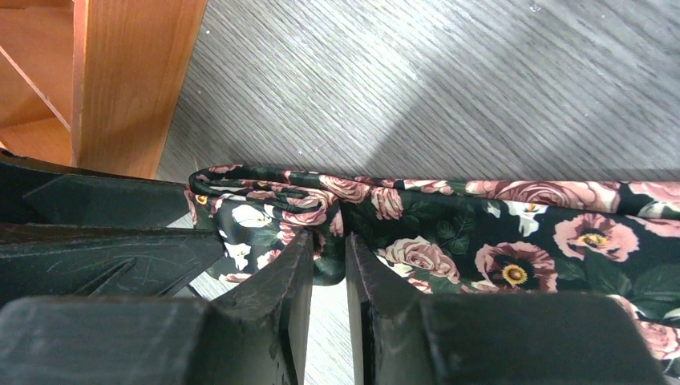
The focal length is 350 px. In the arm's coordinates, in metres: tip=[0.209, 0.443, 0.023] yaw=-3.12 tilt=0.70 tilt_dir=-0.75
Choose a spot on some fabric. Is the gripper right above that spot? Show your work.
Fabric: pixel (478, 236)
Where the gripper would land: (328, 238)
Gap right in the picture: about 0.058 m
Gap up in the picture: about 0.020 m
Picture right, in the arm's axes = (cos(yaw), sin(yaw)) = (cos(-3.12), sin(-3.12)) = (-1.000, -0.022)
Picture up, in the arm's axes = (-sin(yaw), cos(yaw)) = (0.022, -1.000)
Move = gap right * picture right + gap up * picture up = 0.058 * (-1.000, -0.022) + 0.020 * (0.022, -1.000) = (-0.058, -0.021) m
Goal = tip + move = (0.209, 0.443) + (-0.058, -0.021) = (0.151, 0.422) m
Distance to move = sqrt((-0.058)^2 + (-0.021)^2) = 0.062 m
Lined up (within 0.02 m)? 0.062 >= 0.02, so no
